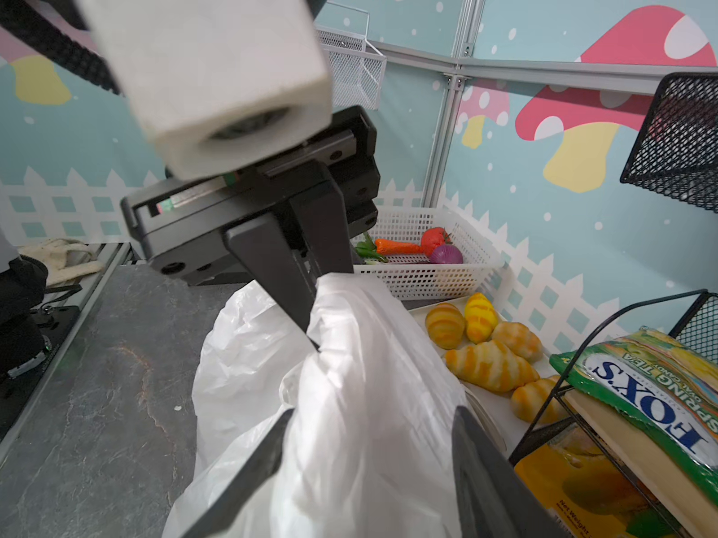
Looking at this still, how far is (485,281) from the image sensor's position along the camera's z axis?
0.678 m

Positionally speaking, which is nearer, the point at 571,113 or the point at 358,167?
the point at 358,167

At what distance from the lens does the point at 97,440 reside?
14.45 inches

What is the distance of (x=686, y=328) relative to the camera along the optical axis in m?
0.293

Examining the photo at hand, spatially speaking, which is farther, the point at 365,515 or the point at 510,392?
the point at 510,392

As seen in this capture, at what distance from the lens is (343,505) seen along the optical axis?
0.234ft

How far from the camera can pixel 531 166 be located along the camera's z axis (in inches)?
21.36

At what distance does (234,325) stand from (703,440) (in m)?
0.332

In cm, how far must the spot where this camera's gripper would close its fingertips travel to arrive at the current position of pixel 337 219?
7.0

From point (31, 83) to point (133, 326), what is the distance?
1.356 ft

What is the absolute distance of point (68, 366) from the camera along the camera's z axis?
43.7 centimetres

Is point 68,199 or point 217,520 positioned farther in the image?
point 68,199

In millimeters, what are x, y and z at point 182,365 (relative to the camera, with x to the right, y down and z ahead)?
(-251, 128, 454)

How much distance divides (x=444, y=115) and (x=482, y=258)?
0.358 meters

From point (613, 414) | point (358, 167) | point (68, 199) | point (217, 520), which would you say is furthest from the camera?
point (68, 199)

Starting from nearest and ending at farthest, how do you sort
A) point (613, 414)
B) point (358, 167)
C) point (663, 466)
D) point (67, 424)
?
point (358, 167) < point (663, 466) < point (613, 414) < point (67, 424)

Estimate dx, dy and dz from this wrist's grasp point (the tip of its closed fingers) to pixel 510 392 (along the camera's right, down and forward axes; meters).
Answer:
(0.230, 0.129, 0.360)

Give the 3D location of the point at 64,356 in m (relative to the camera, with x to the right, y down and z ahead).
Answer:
(-0.405, 0.113, 0.450)

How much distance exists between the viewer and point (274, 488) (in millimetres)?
72

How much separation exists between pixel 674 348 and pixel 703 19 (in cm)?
35.8

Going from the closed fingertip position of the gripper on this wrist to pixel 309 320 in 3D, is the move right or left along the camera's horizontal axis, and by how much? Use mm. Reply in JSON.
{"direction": "left", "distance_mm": 24}

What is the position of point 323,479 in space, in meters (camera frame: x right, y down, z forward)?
(-0.008, 0.045, 0.071)

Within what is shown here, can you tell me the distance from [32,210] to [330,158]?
2.549 ft

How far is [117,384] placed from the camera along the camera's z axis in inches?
16.61

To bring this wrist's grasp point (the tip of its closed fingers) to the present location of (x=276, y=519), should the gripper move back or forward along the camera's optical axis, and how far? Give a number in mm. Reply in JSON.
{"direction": "back", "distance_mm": 29}

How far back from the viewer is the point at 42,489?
0.328m

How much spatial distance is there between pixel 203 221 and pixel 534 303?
603 mm
